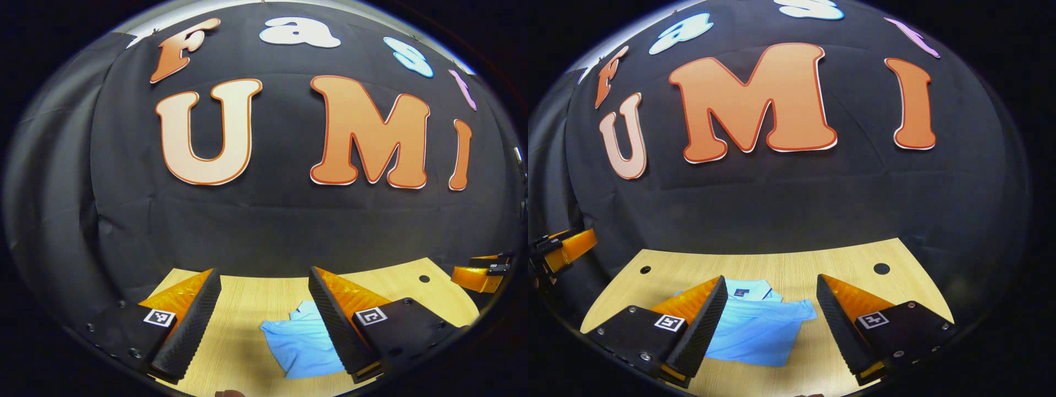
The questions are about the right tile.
Depth estimate for the light blue shirt near (759, 328), please. Answer in cm. Round it. Reply in plain English.
Answer:
By my estimate, the light blue shirt near (759, 328) is 29 centimetres from the camera.
Depth estimate for the wooden table near (849, 264), please. Answer in cm. Round it. Reply in plain English.
Answer:
By my estimate, the wooden table near (849, 264) is 49 centimetres from the camera.
Depth estimate for the spot at pixel (803, 202), please. Answer in cm. Round it. Reply in plain English.
Answer:
By my estimate, the spot at pixel (803, 202) is 46 centimetres from the camera.
Depth estimate for the spot at pixel (888, 186), please. Answer in cm. Round it. Reply in plain English.
Answer:
By my estimate, the spot at pixel (888, 186) is 44 centimetres from the camera.
Depth estimate for the spot at pixel (888, 114), please. Answer in cm. Round it. Reply in plain English.
Answer:
By my estimate, the spot at pixel (888, 114) is 33 centimetres from the camera.
Depth estimate for the spot at pixel (882, 150), please. Answer in cm. Round it. Reply in plain English.
Answer:
By my estimate, the spot at pixel (882, 150) is 38 centimetres from the camera.
Distance between the light blue shirt near (759, 328) and the wooden table near (849, 264) please
Answer in cm. Round it. Reply in plain English.
Answer:
The distance of the light blue shirt near (759, 328) from the wooden table near (849, 264) is about 33 centimetres.
